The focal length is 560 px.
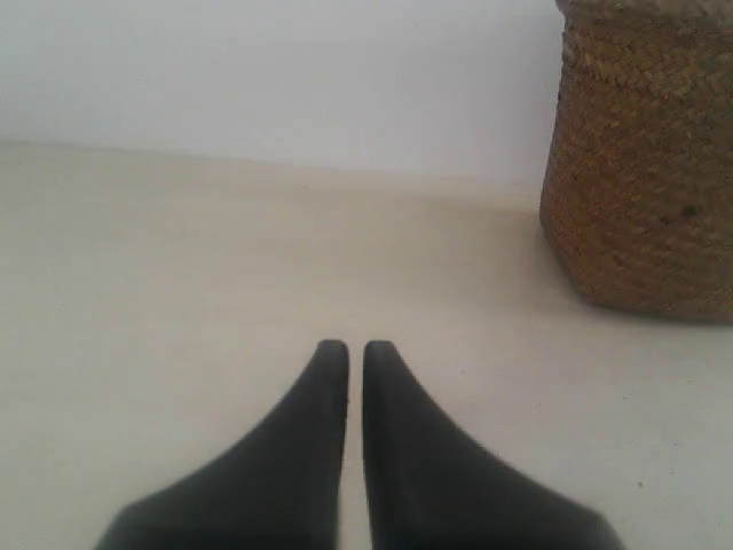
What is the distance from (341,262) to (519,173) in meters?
0.286

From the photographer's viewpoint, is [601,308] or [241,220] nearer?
[601,308]

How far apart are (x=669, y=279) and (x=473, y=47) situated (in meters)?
0.314

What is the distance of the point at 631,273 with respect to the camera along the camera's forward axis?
442 mm

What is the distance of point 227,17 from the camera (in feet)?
1.990

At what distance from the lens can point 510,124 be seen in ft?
2.123

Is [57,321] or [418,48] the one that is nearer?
[57,321]

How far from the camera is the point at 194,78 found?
64.2cm

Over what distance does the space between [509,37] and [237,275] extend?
37.5 centimetres

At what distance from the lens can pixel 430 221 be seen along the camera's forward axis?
59.3 centimetres

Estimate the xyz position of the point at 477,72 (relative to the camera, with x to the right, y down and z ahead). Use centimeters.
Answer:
(12.3, -19.3, 61.7)

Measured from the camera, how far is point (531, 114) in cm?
63.8

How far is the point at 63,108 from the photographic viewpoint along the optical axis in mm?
671

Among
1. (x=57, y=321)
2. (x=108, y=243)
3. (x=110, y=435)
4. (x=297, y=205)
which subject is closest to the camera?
(x=110, y=435)

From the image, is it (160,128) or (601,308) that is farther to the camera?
(160,128)

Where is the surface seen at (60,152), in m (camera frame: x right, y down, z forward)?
(-0.363, -0.115, 0.680)

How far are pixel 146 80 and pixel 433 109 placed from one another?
12.95 inches

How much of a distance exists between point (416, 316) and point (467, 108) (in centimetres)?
29.5

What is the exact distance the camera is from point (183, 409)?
0.354 m

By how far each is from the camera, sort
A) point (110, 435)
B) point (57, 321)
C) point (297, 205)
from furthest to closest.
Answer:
point (297, 205), point (57, 321), point (110, 435)

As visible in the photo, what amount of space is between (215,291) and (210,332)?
52 mm

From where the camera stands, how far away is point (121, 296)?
450 mm

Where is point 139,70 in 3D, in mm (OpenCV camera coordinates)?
(-254, -202, 641)
